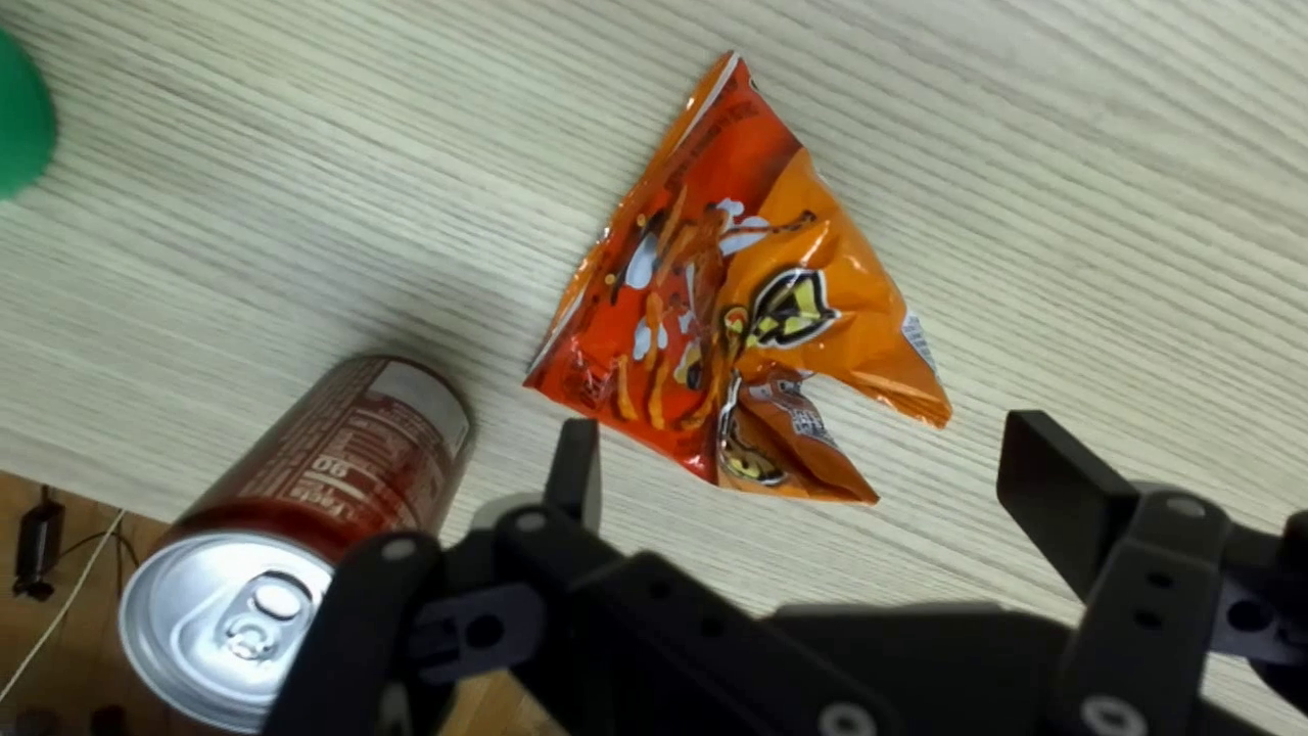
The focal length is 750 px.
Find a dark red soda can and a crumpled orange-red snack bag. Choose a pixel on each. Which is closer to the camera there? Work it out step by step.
Dark red soda can: at (348, 449), depth ~ 18.8 cm
Crumpled orange-red snack bag: at (665, 338), depth ~ 21.0 cm
Compare the depths: 18.8 < 21.0
Closer: dark red soda can
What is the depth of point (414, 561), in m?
0.104
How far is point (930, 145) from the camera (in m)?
0.232
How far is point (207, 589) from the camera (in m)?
0.158
